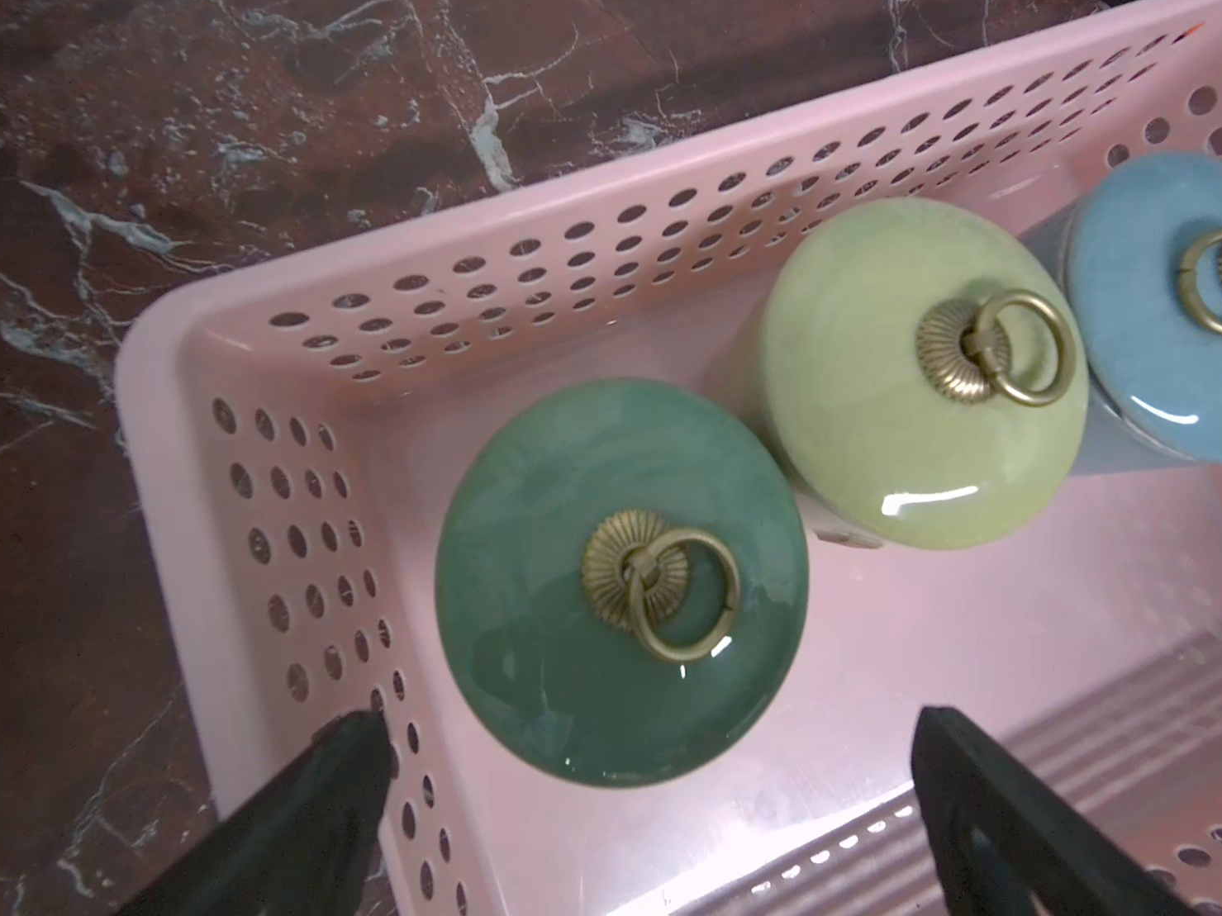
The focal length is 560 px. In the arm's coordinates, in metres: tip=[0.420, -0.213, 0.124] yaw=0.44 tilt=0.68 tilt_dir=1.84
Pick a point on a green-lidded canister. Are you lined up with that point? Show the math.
Green-lidded canister: at (620, 552)
Spot straight below the gripper: (641, 709)
Gap right in the picture ≈ -0.005 m
Gap up in the picture ≈ 0.028 m
Picture right, in the arm's axes = (cos(yaw), sin(yaw)) = (cos(0.44), sin(0.44)) = (0.905, 0.426)
Picture up, in the arm's axes = (-sin(yaw), cos(yaw)) = (-0.426, 0.905)
Move = gap right × picture right + gap up × picture up = -0.005 × (0.905, 0.426) + 0.028 × (-0.426, 0.905) = (-0.016, 0.023) m
New position = tip + move = (0.420, -0.213) + (-0.016, 0.023) = (0.404, -0.190) m
Distance to move = √((-0.016)² + 0.023²) = 0.028 m
Lined up (within 0.02 m)? 0.028 ≥ 0.02, so no
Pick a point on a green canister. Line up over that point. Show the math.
Green canister: at (901, 370)
Spot straight below the gripper: (641, 709)
Gap right in the picture ≈ 0.057 m
Gap up in the picture ≈ 0.064 m
Picture right, in the arm's axes = (cos(yaw), sin(yaw)) = (cos(0.44), sin(0.44)) = (0.905, 0.426)
Picture up, in the arm's axes = (-sin(yaw), cos(yaw)) = (-0.426, 0.905)
Move = gap right × picture right + gap up × picture up = 0.057 × (0.905, 0.426) + 0.064 × (-0.426, 0.905) = (0.024, 0.082) m
New position = tip + move = (0.420, -0.213) + (0.024, 0.082) = (0.444, -0.131) m
Distance to move = √(0.024² + 0.082²) = 0.085 m
Lined up before moving (within 0.02 m)? 0.085 ≥ 0.02, so no
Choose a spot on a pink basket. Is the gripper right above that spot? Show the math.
Pink basket: at (1133, 638)
Spot straight below the gripper: (641, 709)
Gap right in the picture ≈ 0.205 m
Gap up in the picture ≈ -0.007 m (as if seen from straight overhead; perspective puts the point's pixel above the landing spot)
Picture right, in the arm's axes = (cos(yaw), sin(yaw)) = (cos(0.44), sin(0.44)) = (0.905, 0.426)
Picture up, in the arm's axes = (-sin(yaw), cos(yaw)) = (-0.426, 0.905)
Move = gap right × picture right + gap up × picture up = 0.205 × (0.905, 0.426) + (-0.007) × (-0.426, 0.905) = (0.189, 0.081) m
New position = tip + move = (0.420, -0.213) + (0.189, 0.081) = (0.609, -0.132) m
Distance to move = √(0.189² + 0.081²) = 0.206 m
Lined up (within 0.02 m)? 0.206 ≥ 0.02, so no
